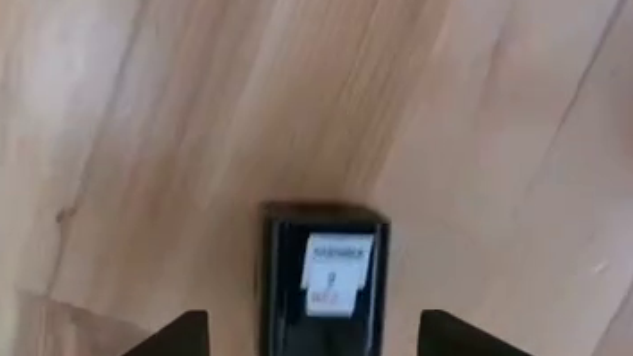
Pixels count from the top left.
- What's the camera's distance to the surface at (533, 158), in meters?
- approx. 0.17m
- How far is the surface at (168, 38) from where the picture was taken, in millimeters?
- approx. 156mm
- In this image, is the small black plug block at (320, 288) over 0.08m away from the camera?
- yes
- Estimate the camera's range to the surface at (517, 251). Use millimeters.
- approx. 177mm
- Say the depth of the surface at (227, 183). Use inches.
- approx. 6in
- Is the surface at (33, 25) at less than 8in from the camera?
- yes
